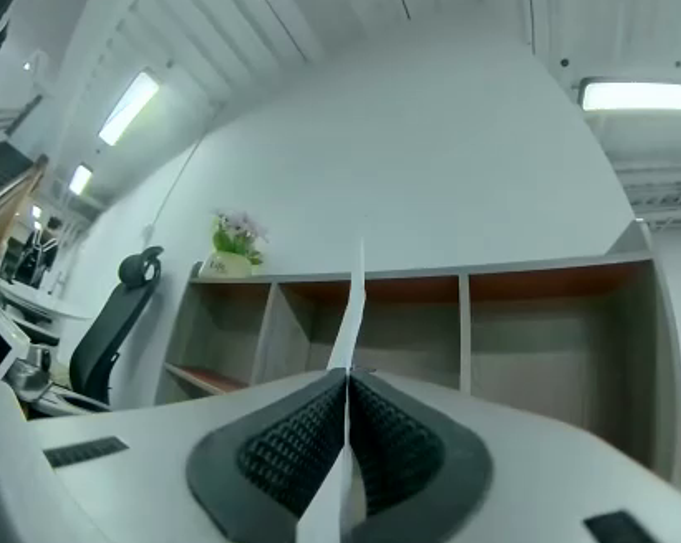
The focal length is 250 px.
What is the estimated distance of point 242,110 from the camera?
1.48 m

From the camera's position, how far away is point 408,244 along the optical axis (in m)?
0.51

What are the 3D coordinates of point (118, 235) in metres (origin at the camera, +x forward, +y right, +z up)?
(1.805, -1.975, 0.261)

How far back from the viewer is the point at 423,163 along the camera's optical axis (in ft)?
1.87

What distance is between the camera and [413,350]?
16.39 inches

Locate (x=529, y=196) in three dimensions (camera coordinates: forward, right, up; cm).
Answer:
(41.2, 38.0, 14.4)

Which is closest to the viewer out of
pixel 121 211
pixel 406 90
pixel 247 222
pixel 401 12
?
pixel 247 222

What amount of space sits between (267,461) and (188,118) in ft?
9.52

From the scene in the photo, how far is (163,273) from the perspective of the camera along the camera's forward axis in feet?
3.31

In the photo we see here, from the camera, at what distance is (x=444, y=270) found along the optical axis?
12.13 inches

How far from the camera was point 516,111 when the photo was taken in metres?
0.49

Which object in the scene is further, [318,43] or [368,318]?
[318,43]

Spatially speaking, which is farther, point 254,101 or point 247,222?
point 254,101

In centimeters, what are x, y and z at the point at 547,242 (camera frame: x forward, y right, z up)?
(36.9, 37.3, 4.3)

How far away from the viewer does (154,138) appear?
223.3 centimetres

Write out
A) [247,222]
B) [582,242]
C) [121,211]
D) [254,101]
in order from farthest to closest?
[121,211] > [254,101] > [247,222] > [582,242]

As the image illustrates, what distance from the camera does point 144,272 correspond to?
855 millimetres

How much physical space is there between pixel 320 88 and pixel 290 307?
114.0 cm

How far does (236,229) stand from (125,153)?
342.5 cm

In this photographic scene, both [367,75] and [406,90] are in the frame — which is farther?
[367,75]

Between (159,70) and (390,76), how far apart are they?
6.910 feet

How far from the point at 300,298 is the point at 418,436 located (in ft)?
1.44

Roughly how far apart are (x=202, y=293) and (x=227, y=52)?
6.349ft
